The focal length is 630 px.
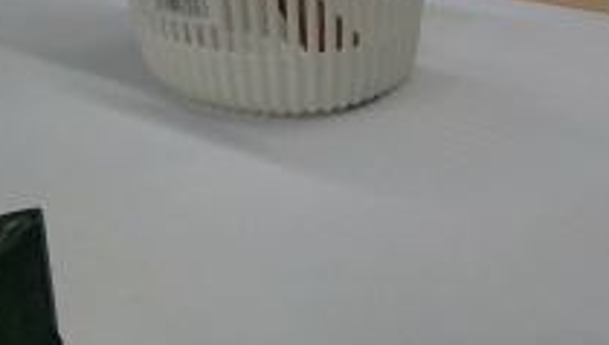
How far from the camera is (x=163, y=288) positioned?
0.657 feet

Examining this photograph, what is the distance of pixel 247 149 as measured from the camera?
0.272 m

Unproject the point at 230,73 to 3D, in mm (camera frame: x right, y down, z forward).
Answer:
(-33, -44, 282)

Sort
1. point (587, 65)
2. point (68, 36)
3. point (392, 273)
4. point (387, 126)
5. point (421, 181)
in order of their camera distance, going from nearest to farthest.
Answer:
point (392, 273) → point (421, 181) → point (387, 126) → point (587, 65) → point (68, 36)

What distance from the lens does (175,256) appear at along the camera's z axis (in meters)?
0.214

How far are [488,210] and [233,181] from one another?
0.322ft

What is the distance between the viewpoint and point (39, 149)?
279 millimetres

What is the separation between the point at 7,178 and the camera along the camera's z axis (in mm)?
260

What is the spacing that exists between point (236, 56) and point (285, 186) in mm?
67

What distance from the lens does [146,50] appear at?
31.5cm

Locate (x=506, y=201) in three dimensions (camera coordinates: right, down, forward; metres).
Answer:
(0.074, 0.011, 0.232)

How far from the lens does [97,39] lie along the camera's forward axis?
0.391 metres

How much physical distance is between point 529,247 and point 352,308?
0.214 ft

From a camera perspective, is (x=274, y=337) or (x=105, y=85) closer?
(x=274, y=337)

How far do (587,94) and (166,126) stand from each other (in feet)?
0.651

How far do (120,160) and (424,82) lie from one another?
153 millimetres

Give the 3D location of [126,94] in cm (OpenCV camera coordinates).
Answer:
(-9.2, -4.0, 32.3)

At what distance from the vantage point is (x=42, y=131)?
0.293 meters

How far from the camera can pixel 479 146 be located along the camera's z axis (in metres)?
0.265

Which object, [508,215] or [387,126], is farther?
[387,126]

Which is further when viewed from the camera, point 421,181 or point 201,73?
point 201,73

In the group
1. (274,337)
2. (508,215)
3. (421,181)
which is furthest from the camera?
(421,181)
